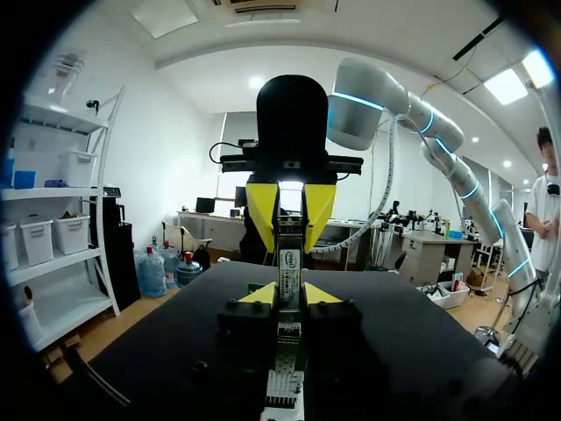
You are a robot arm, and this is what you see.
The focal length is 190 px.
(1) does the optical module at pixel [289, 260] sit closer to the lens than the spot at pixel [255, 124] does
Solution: yes
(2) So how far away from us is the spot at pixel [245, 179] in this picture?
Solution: 3.09m
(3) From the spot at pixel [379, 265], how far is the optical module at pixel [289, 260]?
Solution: 2.61m
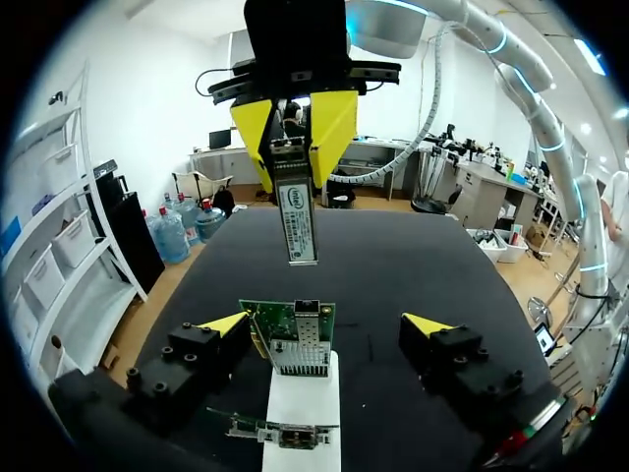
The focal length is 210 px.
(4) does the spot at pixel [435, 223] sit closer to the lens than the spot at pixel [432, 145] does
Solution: yes
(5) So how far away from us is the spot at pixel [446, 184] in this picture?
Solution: 1.89m
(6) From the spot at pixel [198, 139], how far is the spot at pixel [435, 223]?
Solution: 2.96m
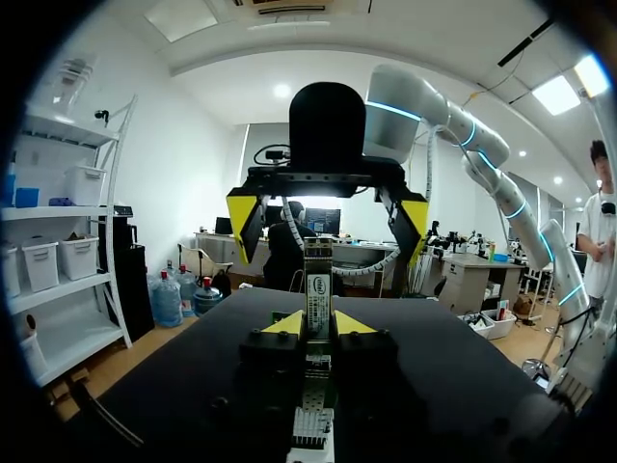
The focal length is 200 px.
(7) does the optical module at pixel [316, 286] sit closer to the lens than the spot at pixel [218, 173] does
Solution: yes
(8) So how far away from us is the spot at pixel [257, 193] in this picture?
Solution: 0.12m
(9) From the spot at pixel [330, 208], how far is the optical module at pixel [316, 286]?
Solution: 2.68m
